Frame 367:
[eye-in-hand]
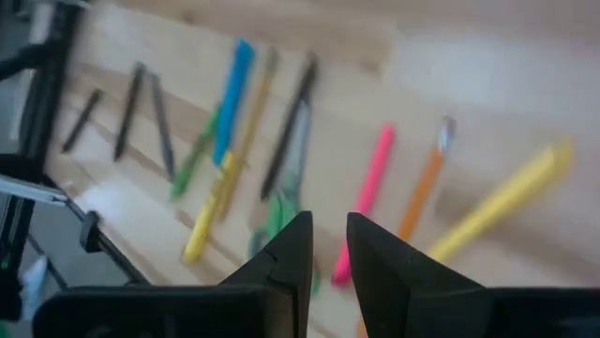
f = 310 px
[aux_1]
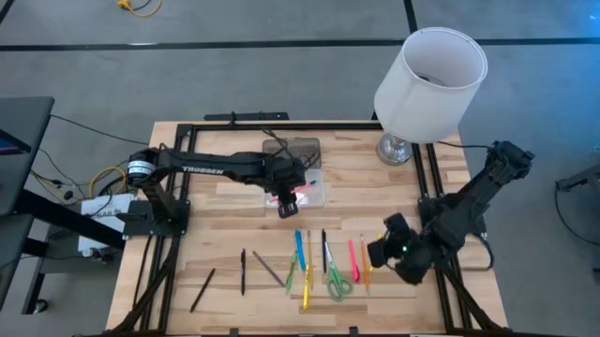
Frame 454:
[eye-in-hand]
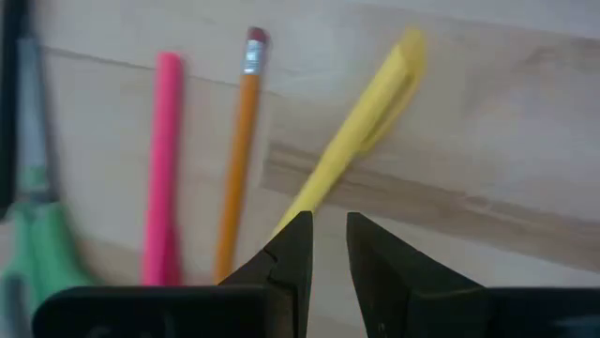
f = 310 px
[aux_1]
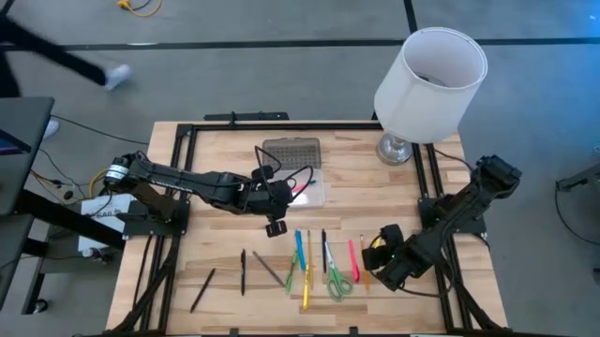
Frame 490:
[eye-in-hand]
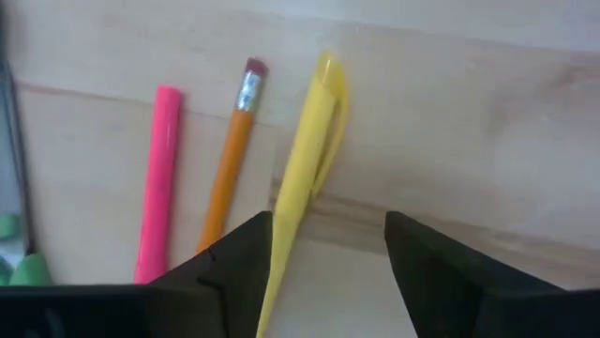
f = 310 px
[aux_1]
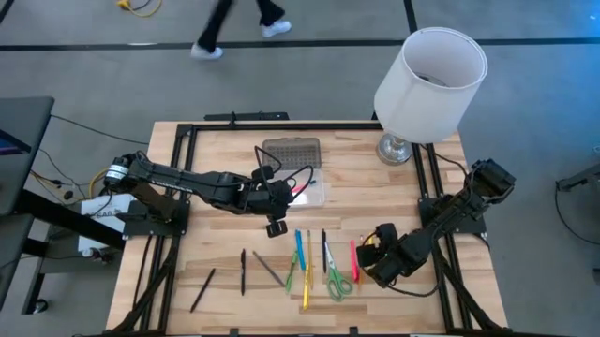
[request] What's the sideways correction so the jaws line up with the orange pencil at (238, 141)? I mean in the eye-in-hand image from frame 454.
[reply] 0.040 m left
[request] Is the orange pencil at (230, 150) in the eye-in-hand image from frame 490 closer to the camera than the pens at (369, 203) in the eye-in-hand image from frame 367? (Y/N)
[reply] Y
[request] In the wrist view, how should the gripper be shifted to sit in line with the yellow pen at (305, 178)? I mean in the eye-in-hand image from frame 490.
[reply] 0.008 m left, 0.009 m up
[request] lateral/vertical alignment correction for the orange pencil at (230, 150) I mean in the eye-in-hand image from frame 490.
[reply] 0.039 m left, 0.019 m up
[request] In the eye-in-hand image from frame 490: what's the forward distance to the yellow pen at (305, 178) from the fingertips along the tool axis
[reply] 0.018 m
